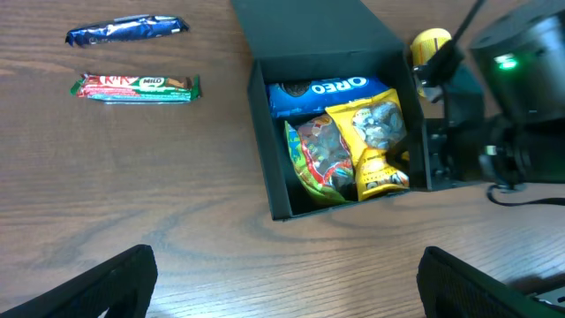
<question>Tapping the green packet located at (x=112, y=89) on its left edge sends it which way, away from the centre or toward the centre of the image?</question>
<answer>Toward the centre</answer>
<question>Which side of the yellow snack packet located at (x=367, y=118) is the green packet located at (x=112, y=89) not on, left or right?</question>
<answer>Right</answer>
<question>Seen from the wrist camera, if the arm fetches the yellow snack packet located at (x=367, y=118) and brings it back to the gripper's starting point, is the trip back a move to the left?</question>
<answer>Yes</answer>
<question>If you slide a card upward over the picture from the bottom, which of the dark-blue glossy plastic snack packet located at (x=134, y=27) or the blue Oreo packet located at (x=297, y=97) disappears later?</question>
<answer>The dark-blue glossy plastic snack packet</answer>
